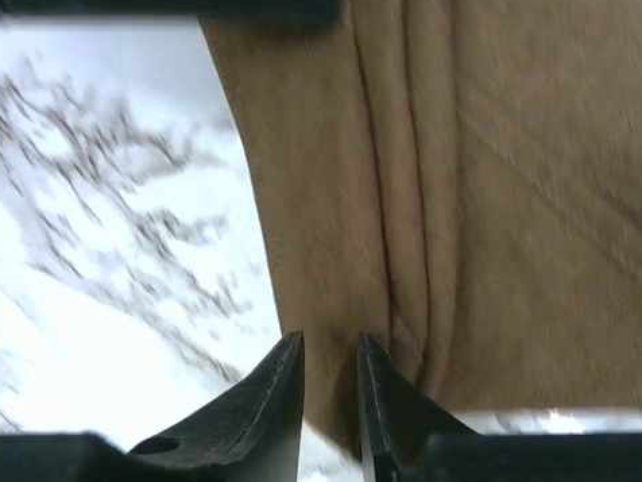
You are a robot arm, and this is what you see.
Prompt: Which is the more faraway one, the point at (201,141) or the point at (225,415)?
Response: the point at (201,141)

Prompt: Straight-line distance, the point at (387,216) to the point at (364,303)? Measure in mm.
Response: 28 millimeters

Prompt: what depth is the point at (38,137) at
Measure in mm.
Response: 207 millimeters

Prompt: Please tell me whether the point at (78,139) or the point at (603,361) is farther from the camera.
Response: the point at (78,139)

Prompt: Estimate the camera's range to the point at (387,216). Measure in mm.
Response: 163 millimeters

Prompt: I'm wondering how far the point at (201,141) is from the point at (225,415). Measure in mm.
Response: 118 millimeters

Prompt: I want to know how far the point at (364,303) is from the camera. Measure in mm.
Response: 166 millimeters

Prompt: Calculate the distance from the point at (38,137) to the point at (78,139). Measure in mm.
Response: 19 millimeters

